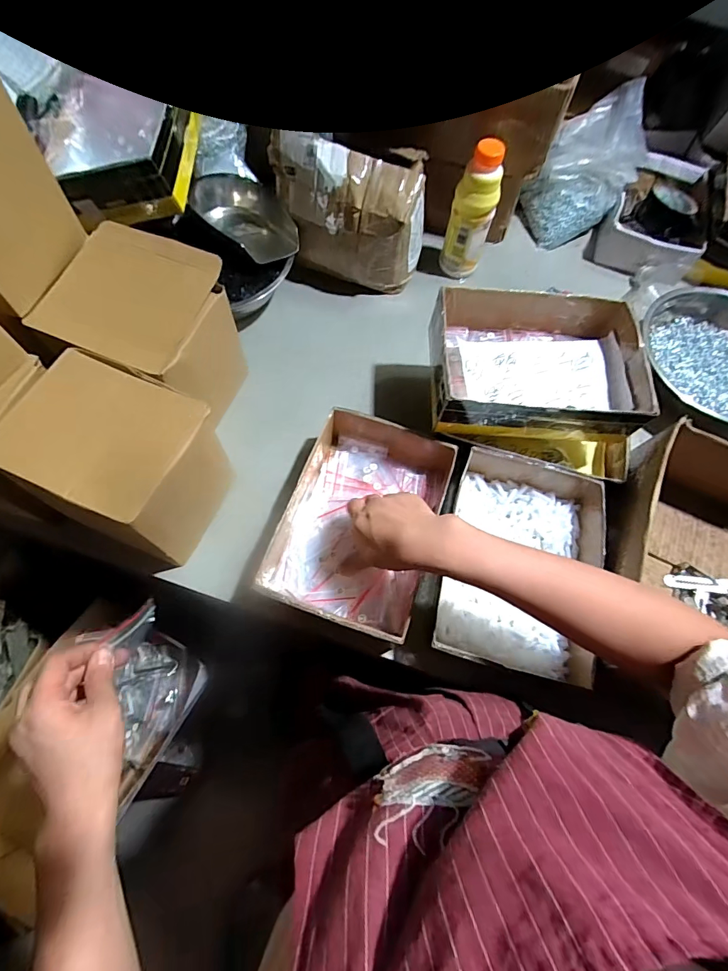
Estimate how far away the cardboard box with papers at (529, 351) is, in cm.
55.1
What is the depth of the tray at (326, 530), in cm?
52.6
